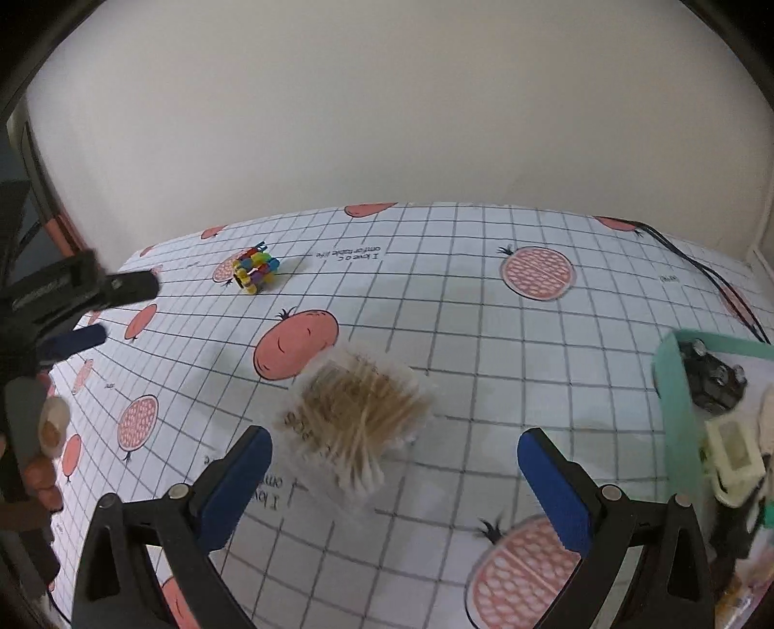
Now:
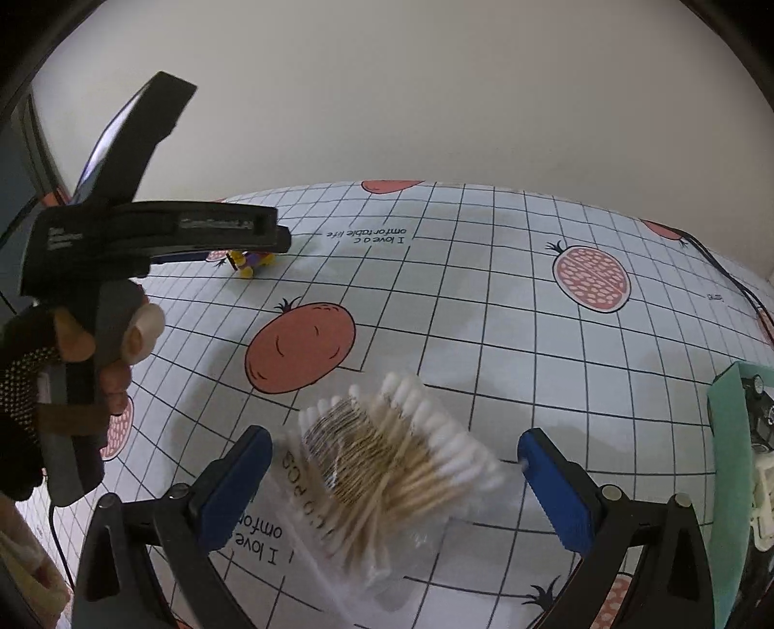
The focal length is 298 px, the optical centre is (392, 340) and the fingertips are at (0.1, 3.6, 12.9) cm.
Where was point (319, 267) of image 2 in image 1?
[310, 282]
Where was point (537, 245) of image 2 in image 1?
[490, 250]
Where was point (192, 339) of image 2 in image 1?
[208, 346]
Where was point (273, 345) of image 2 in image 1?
[275, 344]
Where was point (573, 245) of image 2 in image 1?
[523, 247]
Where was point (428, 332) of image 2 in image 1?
[394, 326]
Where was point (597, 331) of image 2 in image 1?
[536, 316]
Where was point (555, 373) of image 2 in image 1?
[496, 351]
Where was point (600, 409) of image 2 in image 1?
[536, 377]
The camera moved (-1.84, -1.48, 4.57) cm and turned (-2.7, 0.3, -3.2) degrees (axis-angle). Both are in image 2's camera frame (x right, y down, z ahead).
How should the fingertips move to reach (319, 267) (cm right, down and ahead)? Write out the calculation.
In image 1: (310, 282)
Lens distortion: small
Corrected for the turn = (310, 282) rotated by (2.7, -0.3, 3.2) degrees = (311, 263)
Parallax in x = 311 - 319 = -8 px, too small to triangulate
Depth by eye ≈ 20.8 cm
Right of the camera ≈ -5.3 cm
Down from the camera ≈ -5.4 cm
From the fingertips = (right, down, depth) - fingertips = (-5.3, -5.4, 20.8) - (0.1, 3.6, 12.9) = (-5.4, -9.0, 7.9) cm
Between the fingers? no
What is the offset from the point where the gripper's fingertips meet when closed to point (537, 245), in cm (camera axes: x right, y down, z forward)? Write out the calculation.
In image 1: (490, 250)
Lens distortion: too large to triangulate
Depth by eye ≈ 19.2 cm
Right of the camera ≈ 10.7 cm
Down from the camera ≈ -7.0 cm
From the fingertips = (right, down, depth) - fingertips = (10.7, -7.0, 19.2) - (0.1, 3.6, 12.9) = (10.6, -10.6, 6.3) cm
Between the fingers? no
